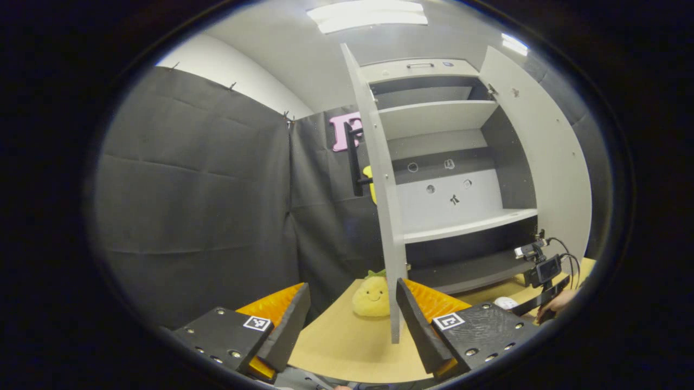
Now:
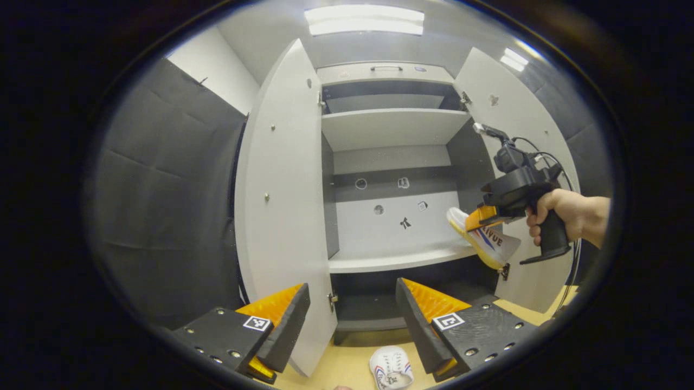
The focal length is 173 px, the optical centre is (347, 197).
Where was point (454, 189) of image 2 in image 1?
[493, 167]
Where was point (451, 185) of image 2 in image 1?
[490, 164]
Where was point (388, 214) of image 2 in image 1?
[439, 193]
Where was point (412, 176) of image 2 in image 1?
[456, 158]
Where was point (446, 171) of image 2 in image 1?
[484, 152]
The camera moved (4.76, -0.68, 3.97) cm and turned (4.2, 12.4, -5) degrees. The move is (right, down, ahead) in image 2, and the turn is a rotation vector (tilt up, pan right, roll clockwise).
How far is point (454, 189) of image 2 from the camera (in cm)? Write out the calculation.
Same point in image 1: (493, 167)
Lens distortion: too large to triangulate
Depth: about 29.1 cm
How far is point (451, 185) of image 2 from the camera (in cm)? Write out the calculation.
Same point in image 1: (490, 164)
Lens distortion: too large to triangulate
Depth: about 29.4 cm
